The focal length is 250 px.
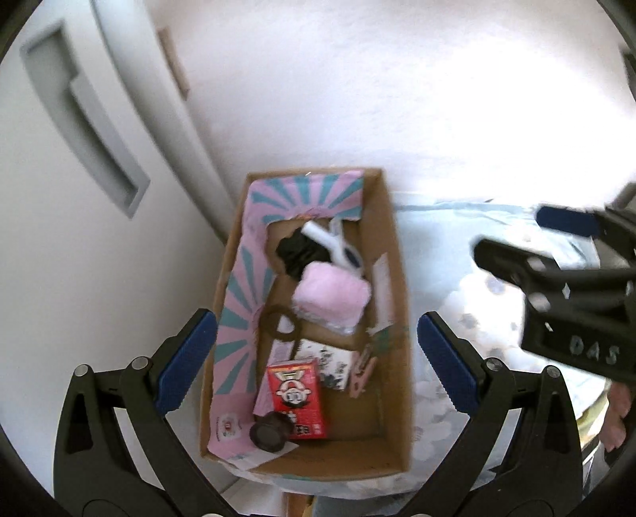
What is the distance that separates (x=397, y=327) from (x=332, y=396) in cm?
11.4

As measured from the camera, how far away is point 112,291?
15.7 centimetres

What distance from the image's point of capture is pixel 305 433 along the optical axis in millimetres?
208

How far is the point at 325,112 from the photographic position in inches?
10.02

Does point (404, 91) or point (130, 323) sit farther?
point (404, 91)

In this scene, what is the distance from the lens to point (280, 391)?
0.226 metres

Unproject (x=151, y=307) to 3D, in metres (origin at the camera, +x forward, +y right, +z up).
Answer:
(0.212, -0.174, -0.054)

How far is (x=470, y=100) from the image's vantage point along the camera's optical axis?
0.240m

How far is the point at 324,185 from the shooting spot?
30.7cm

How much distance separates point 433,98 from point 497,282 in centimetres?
27.2

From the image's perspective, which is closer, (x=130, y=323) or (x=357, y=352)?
(x=130, y=323)

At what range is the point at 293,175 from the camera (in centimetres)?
28.9

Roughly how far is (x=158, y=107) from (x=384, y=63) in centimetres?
25.2

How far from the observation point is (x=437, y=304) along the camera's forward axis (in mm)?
283

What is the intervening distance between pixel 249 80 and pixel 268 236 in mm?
210

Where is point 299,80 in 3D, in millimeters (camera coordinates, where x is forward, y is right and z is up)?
(214, -18, 191)

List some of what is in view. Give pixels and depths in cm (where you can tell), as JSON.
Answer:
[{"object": "recessed grey handle", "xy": [85, 119]}, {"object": "white cupboard door", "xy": [71, 167]}, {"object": "pale blue flowered cloth", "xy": [489, 313], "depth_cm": 26.6}, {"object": "plain white wall", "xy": [357, 80], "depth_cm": 22.1}]

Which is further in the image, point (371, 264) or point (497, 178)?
point (497, 178)
